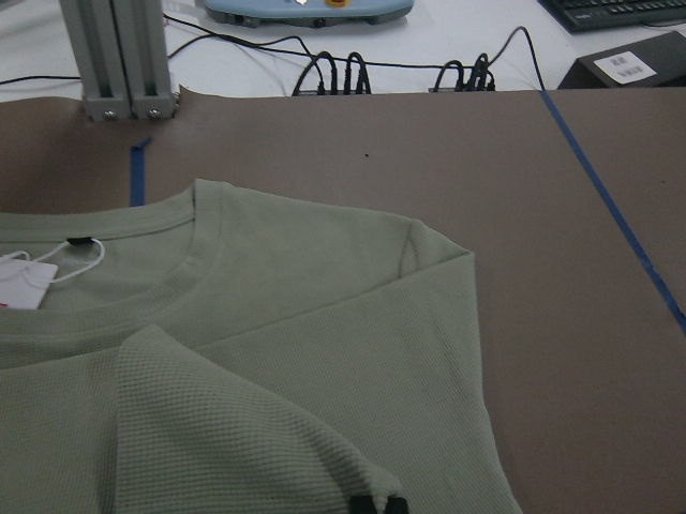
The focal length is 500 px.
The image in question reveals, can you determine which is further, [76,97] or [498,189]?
[76,97]

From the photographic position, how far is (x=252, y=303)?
33.6cm

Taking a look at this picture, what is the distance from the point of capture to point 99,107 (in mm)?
383

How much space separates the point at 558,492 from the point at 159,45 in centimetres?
39.9

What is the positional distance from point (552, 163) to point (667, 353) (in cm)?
19.3

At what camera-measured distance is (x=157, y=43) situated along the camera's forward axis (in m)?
0.354

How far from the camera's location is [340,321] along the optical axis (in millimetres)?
339

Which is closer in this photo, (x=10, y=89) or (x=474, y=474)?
(x=474, y=474)

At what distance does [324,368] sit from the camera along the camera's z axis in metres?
0.319

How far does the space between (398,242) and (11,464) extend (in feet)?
0.909

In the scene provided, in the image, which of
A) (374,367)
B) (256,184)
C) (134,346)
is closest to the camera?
(134,346)

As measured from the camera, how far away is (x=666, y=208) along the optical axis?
46.2 centimetres

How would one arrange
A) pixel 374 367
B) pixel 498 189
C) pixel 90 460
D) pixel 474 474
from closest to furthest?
pixel 90 460, pixel 474 474, pixel 374 367, pixel 498 189

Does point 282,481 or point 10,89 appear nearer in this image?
point 282,481

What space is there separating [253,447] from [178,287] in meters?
0.165

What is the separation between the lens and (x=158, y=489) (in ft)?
0.679

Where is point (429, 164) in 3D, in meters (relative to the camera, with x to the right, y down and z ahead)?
(0.075, -0.084, 0.439)

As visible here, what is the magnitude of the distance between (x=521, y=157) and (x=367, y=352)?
0.837ft

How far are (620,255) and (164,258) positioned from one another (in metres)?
0.364

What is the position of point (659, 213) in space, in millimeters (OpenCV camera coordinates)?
(290, -42, 456)

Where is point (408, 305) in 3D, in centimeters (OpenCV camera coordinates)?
(4.6, 3.3, 35.4)

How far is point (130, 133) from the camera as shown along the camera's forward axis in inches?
15.66

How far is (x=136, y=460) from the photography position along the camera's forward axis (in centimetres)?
21.0
